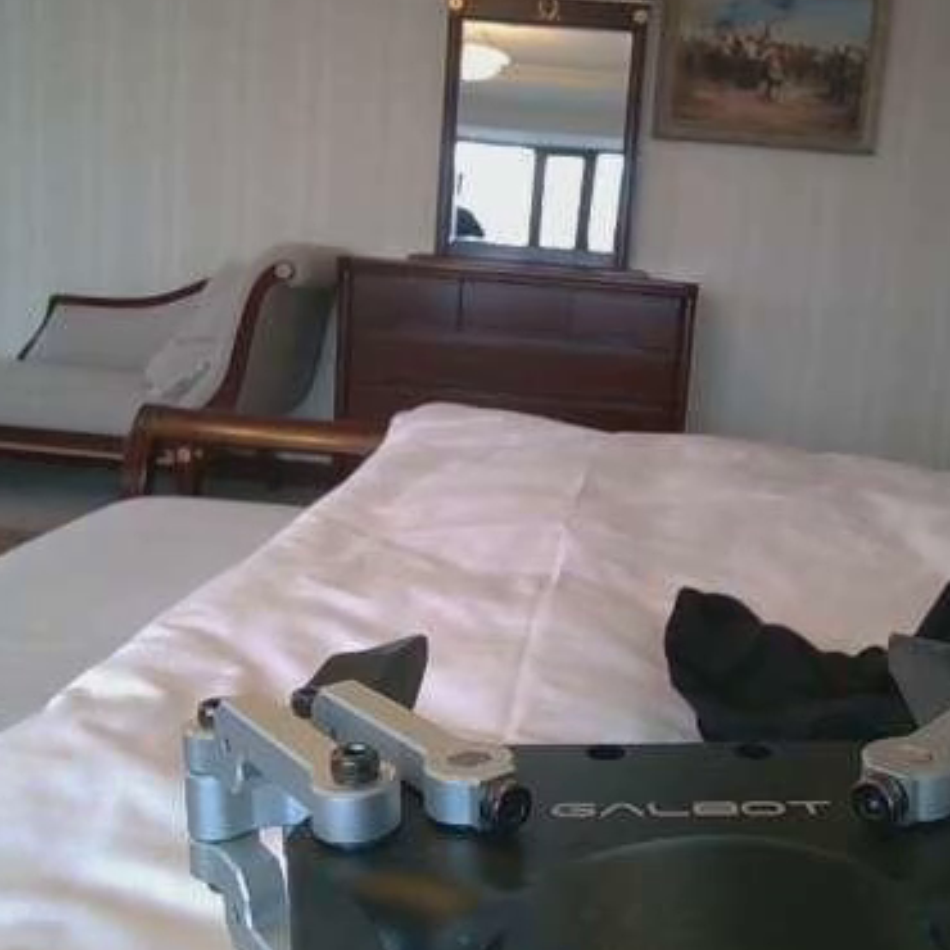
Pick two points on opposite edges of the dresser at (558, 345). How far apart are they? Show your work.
True size ≈ 114.7 cm
Opposite edges: (337, 337), (691, 351)
Size in pixels = √((691 − 337)² + (351 − 337)²) = 354 px
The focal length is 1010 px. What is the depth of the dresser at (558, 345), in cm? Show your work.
Depth = focal length × true size ÷ size in pixels = 1010 × 114.7 ÷ 354 = 327.3 cm
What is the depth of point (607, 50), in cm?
356.1
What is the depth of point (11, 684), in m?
0.994
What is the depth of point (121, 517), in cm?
161.2
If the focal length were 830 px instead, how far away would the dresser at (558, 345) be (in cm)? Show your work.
Depth = focal length × true size ÷ size in pixels = 830 × 114.7 ÷ 354 = 268.9 cm
